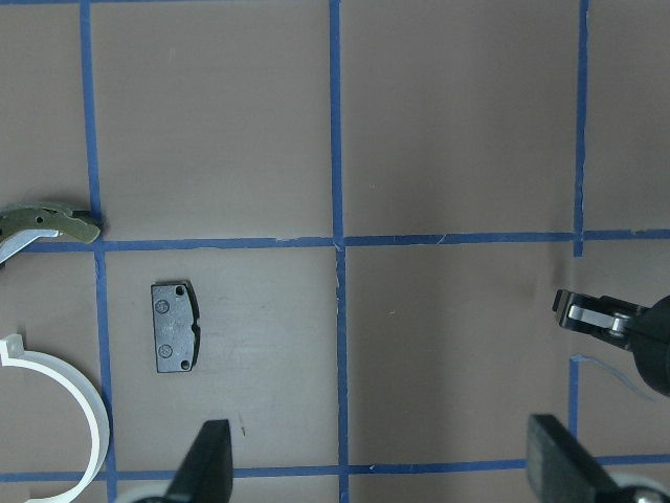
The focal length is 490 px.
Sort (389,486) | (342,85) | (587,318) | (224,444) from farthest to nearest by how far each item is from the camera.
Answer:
(389,486) > (342,85) > (587,318) > (224,444)

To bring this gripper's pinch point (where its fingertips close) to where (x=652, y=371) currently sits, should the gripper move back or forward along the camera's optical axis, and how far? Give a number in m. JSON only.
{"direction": "forward", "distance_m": 0.155}

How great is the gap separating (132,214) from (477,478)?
0.448 m

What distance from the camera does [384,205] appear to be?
0.486 meters

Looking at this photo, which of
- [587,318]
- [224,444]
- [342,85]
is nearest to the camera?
[224,444]

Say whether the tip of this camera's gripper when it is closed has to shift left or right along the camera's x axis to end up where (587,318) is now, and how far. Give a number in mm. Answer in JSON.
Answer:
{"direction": "right", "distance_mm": 185}

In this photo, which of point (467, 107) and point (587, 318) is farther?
point (467, 107)

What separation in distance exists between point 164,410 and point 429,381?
0.274 meters

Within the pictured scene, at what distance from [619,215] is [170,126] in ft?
1.502

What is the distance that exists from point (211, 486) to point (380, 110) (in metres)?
0.414

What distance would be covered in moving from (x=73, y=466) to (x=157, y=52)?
1.405ft

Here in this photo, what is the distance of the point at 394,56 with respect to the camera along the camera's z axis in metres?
0.474

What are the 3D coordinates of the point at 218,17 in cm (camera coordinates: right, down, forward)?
(-11.5, -22.7, 46.7)

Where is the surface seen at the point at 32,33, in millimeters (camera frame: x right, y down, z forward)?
(-294, -213, 465)

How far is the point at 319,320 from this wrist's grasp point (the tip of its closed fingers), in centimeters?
33.6

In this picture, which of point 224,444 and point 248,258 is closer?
point 224,444

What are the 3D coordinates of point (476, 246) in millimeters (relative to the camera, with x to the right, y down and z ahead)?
(141, -7, 491)

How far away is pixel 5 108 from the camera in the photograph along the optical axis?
1.545ft

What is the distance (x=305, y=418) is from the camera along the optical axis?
19.80 inches

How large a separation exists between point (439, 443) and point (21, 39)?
0.579 m

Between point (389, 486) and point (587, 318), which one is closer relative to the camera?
point (587, 318)

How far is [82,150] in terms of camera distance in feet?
1.561

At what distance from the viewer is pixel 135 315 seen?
0.490 meters

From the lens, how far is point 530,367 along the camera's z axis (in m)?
0.503

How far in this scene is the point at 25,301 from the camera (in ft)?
1.598

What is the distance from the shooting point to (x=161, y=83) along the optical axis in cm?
47.2

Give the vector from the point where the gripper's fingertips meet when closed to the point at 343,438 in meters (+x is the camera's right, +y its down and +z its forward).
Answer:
(-0.006, 0.135, 0.345)
